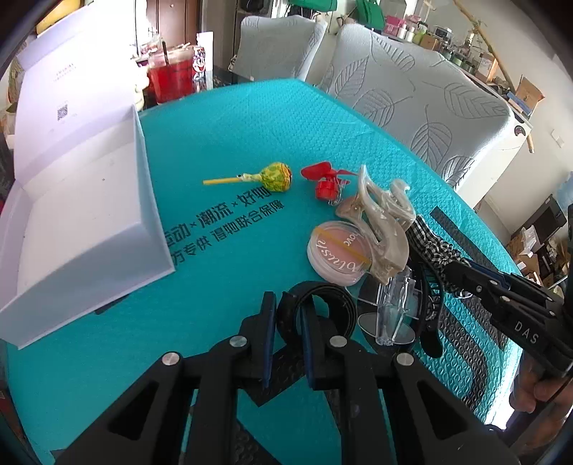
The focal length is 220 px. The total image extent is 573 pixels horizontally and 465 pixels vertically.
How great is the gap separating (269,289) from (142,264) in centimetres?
8.8

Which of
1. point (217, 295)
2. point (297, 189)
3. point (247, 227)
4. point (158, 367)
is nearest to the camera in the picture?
point (158, 367)

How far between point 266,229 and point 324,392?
0.127 m

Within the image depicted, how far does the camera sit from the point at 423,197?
0.735ft

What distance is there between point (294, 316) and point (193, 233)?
0.347ft

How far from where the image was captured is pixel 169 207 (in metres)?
0.175

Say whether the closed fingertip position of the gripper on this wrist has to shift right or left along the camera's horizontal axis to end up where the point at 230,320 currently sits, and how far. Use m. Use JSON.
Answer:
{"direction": "left", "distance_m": 0.035}

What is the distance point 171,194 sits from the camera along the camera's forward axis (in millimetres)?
183

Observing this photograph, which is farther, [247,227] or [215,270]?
[247,227]

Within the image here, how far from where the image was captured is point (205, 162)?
21.0cm

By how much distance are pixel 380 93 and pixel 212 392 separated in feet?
1.773

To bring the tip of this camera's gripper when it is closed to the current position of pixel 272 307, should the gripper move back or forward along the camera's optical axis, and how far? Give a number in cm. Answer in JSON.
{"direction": "back", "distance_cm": 2.5}

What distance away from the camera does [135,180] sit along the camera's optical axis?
0.113 meters

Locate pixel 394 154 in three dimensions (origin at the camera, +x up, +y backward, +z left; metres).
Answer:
(0.120, -0.258, -0.150)

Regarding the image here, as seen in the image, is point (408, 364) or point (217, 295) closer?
point (408, 364)

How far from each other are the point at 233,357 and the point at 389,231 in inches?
4.69

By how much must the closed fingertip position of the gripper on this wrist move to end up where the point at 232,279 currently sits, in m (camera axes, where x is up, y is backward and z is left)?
(0.009, -0.018, 0.037)

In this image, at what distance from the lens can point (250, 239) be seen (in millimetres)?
168

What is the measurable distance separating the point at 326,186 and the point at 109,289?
0.193 m

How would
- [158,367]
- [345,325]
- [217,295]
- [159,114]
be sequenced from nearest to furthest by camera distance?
[158,367], [345,325], [217,295], [159,114]

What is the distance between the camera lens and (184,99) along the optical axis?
0.944 ft

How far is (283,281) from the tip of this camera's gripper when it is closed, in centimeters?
2.3

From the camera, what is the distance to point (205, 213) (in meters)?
0.176

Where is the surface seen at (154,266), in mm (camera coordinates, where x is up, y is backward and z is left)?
(-16, -129, 88)

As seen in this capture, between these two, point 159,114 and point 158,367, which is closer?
point 158,367

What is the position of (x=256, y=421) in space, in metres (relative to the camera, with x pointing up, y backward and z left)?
(-0.107, -0.099, 0.017)

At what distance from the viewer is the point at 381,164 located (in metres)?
0.244
